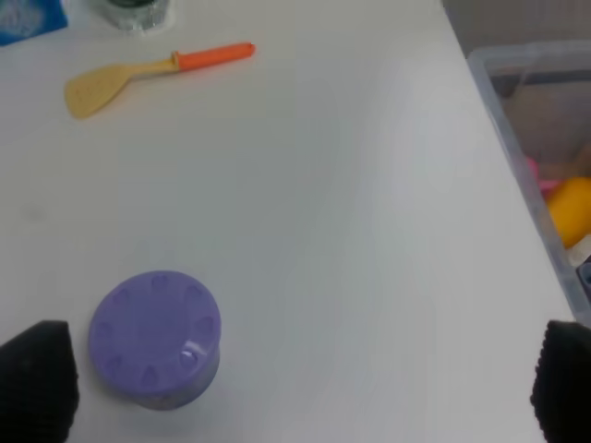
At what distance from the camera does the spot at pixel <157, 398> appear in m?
Somewhere near 0.322 metres.
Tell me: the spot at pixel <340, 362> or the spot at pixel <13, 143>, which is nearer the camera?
the spot at pixel <340, 362>
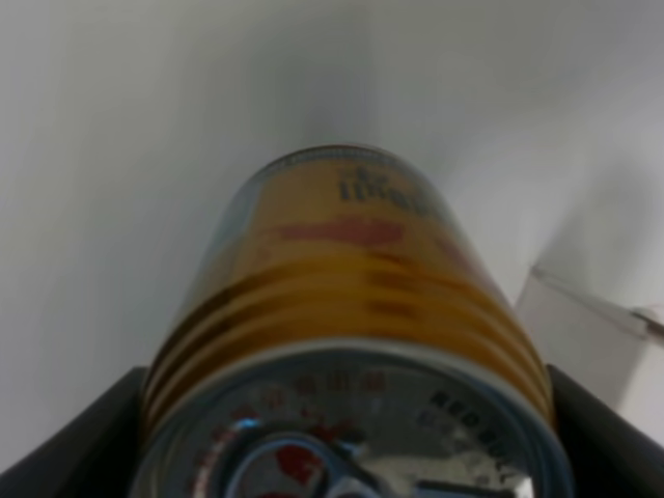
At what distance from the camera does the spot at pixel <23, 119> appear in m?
Somewhere near 0.205 metres.
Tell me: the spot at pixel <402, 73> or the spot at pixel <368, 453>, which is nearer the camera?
the spot at pixel <368, 453>
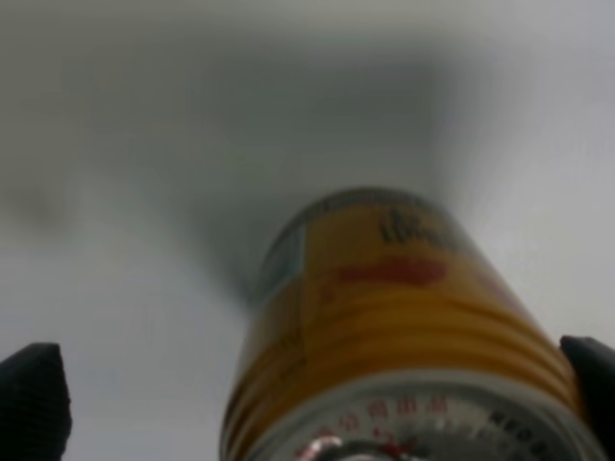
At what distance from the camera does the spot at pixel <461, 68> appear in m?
Somewhere near 0.150 metres.
